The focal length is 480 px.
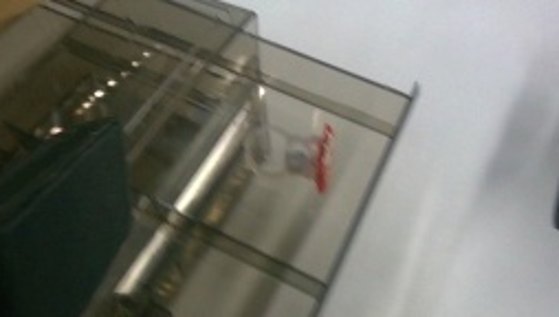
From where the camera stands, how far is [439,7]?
1.092ft

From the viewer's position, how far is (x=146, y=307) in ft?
0.68

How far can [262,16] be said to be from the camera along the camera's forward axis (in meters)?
0.33

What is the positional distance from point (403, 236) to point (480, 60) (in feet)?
0.46

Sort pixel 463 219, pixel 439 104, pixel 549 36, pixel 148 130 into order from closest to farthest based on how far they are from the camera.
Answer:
pixel 148 130 < pixel 463 219 < pixel 439 104 < pixel 549 36

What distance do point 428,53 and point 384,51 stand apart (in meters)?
0.03

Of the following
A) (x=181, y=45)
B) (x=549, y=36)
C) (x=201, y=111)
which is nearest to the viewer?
(x=201, y=111)

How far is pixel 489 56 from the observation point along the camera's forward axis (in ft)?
1.01

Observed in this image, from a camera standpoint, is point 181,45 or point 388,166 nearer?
point 181,45

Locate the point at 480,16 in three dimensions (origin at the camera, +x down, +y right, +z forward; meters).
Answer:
(-0.101, 0.144, 0.328)

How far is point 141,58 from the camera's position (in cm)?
23.9

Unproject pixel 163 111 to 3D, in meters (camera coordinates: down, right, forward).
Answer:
(-0.017, -0.040, 0.167)

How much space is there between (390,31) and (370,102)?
0.16m

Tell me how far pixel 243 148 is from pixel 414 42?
6.11 inches

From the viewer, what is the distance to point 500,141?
27.3cm

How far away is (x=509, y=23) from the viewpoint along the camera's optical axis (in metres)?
0.32

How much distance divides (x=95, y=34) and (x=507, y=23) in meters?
0.27

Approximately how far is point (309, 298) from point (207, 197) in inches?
2.68

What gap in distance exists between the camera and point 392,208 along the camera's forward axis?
253 mm

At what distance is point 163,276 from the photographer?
211 mm

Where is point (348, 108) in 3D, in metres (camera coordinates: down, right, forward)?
(-0.020, 0.028, 0.192)

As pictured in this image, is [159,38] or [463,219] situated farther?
[463,219]

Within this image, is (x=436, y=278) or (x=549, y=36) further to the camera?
(x=549, y=36)
